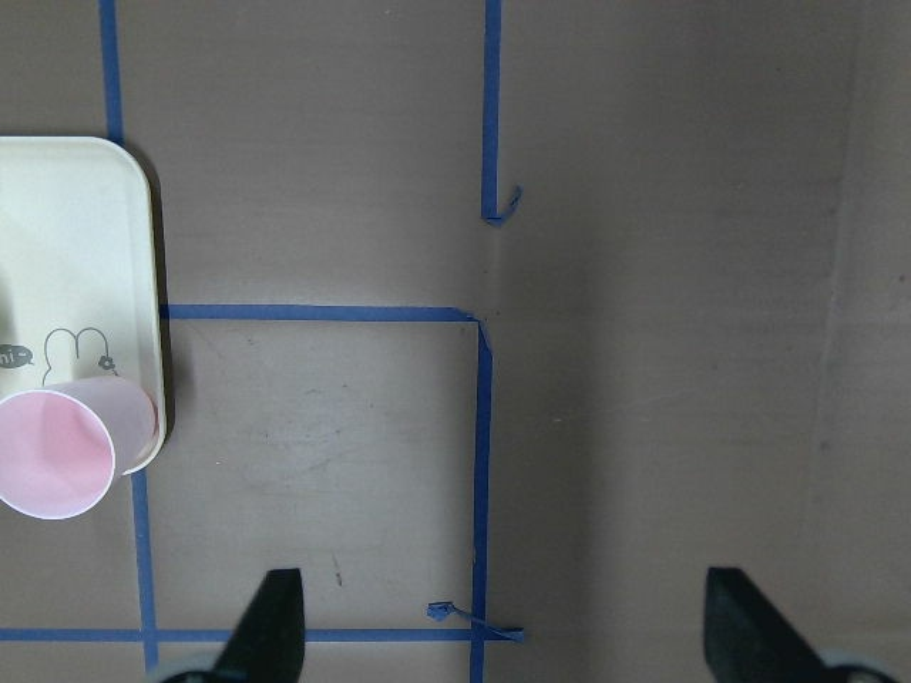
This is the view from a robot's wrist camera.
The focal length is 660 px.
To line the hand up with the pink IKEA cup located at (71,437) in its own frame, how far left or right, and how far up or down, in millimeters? Left: 274 mm, then down: 37 mm.
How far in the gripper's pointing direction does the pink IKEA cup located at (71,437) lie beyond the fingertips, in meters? About 0.277 m.
